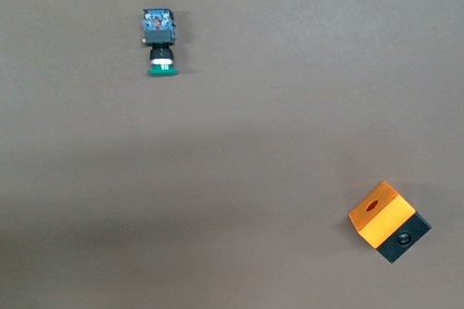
Judging by the image, how wide do you think the orange-and-black block is, in millimeters?

Roughly 90 millimeters

